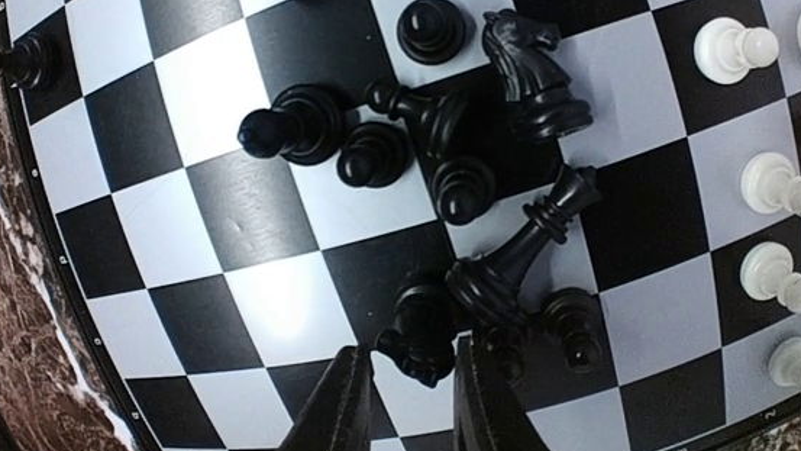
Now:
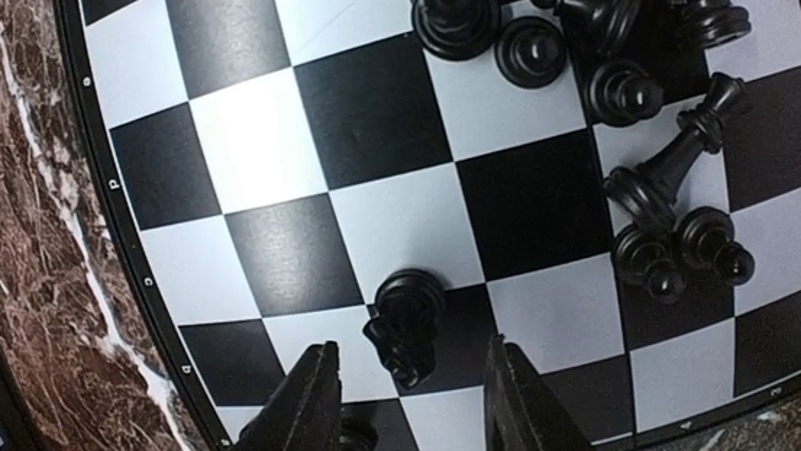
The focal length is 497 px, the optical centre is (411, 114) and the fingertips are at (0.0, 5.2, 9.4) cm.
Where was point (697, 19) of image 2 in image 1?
[532, 116]
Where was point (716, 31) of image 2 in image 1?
[551, 128]
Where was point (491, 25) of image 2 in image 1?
[334, 133]
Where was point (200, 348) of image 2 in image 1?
[144, 398]
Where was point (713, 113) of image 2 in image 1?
[555, 208]
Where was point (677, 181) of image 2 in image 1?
[518, 275]
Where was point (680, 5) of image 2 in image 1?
[515, 102]
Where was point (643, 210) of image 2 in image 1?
[477, 306]
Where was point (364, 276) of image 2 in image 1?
[260, 345]
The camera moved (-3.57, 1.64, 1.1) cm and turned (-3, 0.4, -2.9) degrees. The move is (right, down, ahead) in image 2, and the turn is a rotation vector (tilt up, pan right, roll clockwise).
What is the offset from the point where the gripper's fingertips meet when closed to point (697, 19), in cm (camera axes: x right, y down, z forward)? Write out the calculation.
In image 1: (532, 116)
Lens distortion: too large to triangulate
Estimated depth ≈ 9.0 cm
Right of the camera ≈ 5.9 cm
Down from the camera ≈ -2.0 cm
Offset = (right, down, depth) − fingertips = (5.9, -2.0, 9.0) − (0.0, 5.2, 9.4) = (5.9, -7.2, -0.4) cm
Between the fingers? no
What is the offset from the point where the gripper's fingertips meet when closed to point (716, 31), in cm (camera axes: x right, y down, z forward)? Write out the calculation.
In image 1: (551, 128)
Lens distortion: too large to triangulate
Estimated depth ≈ 8.8 cm
Right of the camera ≈ 6.3 cm
Down from the camera ≈ -1.7 cm
Offset = (right, down, depth) − fingertips = (6.3, -1.7, 8.8) − (0.0, 5.2, 9.4) = (6.3, -6.9, -0.6) cm
Between the fingers? no
